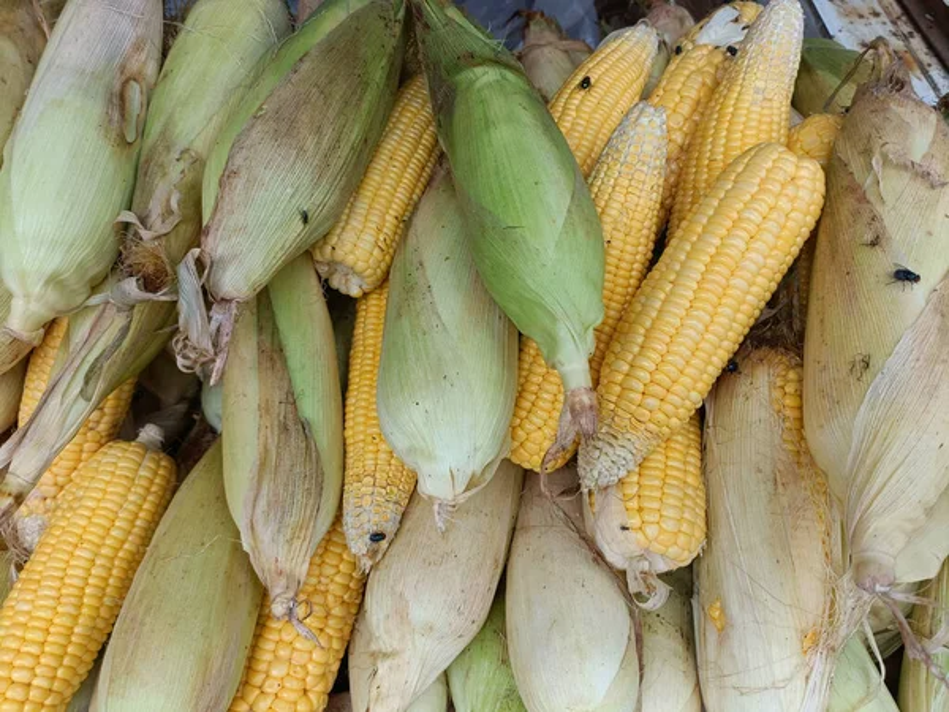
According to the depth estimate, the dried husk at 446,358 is 18.9 inches from the camera.
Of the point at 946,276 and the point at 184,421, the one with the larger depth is the point at 184,421.
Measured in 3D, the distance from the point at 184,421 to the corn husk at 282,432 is 5.9 inches.
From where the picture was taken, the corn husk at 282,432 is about 19.7 inches away.
